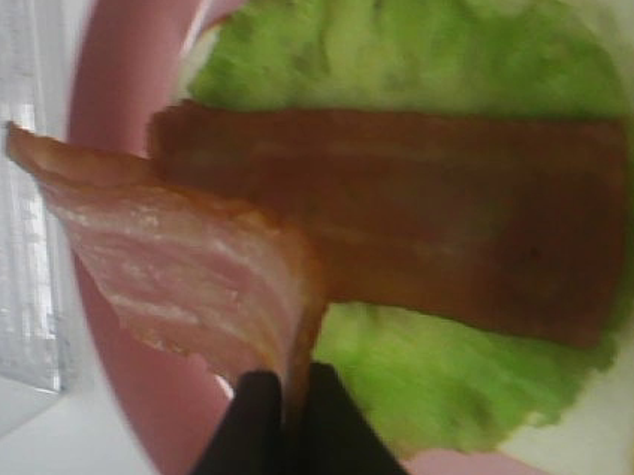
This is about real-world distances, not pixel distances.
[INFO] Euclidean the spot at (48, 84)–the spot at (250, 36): 12 centimeters
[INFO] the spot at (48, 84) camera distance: 26 centimeters
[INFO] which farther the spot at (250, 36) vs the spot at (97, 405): The spot at (97, 405)
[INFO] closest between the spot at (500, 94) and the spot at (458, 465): The spot at (500, 94)
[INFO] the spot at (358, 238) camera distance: 16 centimeters
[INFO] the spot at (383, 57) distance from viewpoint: 15 centimeters
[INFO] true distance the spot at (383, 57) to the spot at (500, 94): 3 centimeters
